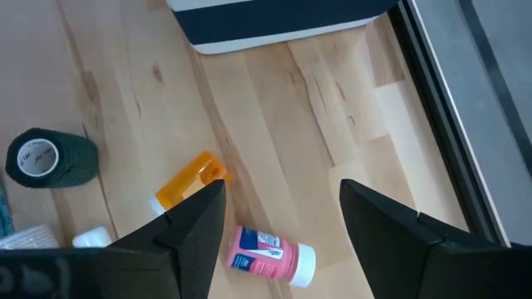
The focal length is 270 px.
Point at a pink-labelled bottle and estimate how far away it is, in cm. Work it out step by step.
Pixel: (270, 255)
Endpoints: (229, 244), (315, 269)
Size in pixels = √((315 − 229)² + (269 − 244)²) = 90 px
Real size ≈ 8.0 cm
Distance = focal length × real size / size in pixels = 270 × 8.0 / 90 = 24.0 cm
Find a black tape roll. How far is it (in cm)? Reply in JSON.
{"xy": [50, 158], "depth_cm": 22.5}
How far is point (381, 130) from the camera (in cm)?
30.6
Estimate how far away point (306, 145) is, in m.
0.294
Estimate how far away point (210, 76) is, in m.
0.288
